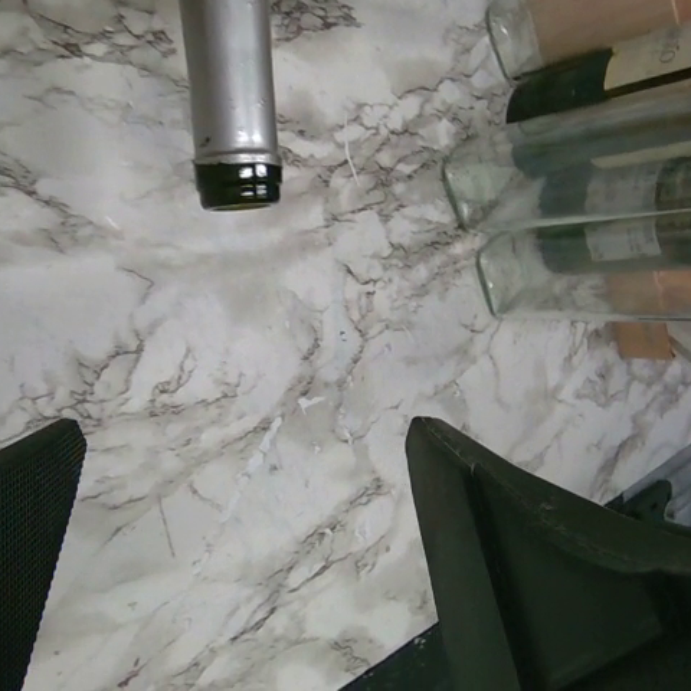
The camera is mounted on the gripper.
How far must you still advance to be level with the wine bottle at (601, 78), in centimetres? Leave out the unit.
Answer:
28.8
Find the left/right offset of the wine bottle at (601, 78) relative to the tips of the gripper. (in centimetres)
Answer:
21.0 right
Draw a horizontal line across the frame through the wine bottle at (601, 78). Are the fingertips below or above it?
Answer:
below
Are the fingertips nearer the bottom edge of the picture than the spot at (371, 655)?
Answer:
no
